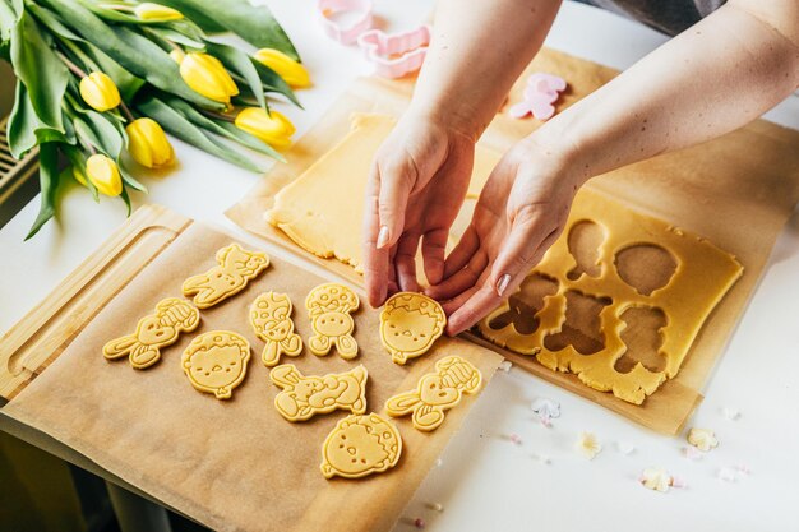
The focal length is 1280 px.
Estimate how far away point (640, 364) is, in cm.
106.2
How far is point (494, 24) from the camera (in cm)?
115.3
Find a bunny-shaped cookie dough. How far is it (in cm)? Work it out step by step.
Position in the image: (318, 392)
Edges: (277, 394), (365, 391)
Span in pixels = √((365 - 277)² + (394 - 391)²) = 88 px
Physical span ≈ 7.0 cm
Distance from the camera = focal length × physical span / span in pixels = 1280 × 7.0 / 88 = 101.8 cm
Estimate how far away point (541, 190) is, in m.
1.041
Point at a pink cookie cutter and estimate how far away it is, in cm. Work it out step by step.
Position in the image: (396, 50)
Edges: (364, 52), (426, 47)
Span in pixels = √((426 - 364)² + (52 - 47)²) = 62 px
Physical span ≈ 6.5 cm
Distance from the camera = focal length × physical span / span in pixels = 1280 × 6.5 / 62 = 134.2 cm
